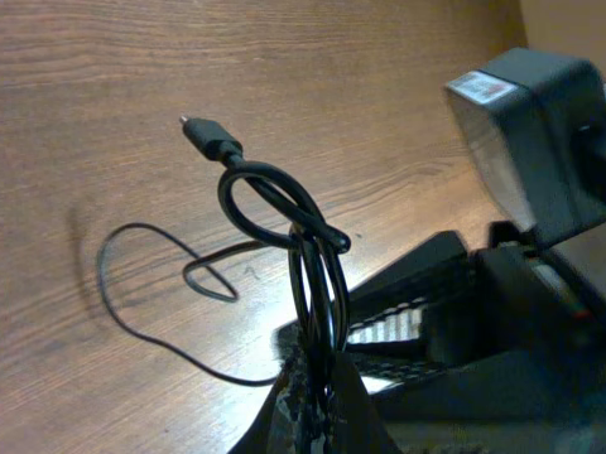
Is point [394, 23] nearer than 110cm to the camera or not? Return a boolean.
true
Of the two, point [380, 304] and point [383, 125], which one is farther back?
point [383, 125]
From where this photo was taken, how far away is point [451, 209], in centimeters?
about 57.2cm
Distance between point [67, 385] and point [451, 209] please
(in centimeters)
about 48.8cm
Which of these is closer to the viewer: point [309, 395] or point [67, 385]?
point [309, 395]
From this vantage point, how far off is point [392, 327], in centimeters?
about 15.7cm
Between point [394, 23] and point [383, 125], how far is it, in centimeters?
about 14.1cm
